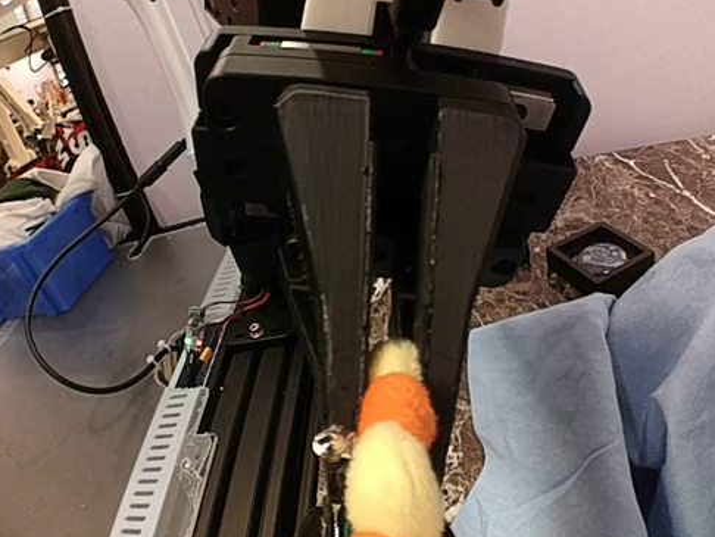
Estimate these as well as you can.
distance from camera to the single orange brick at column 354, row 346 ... No single orange brick in view
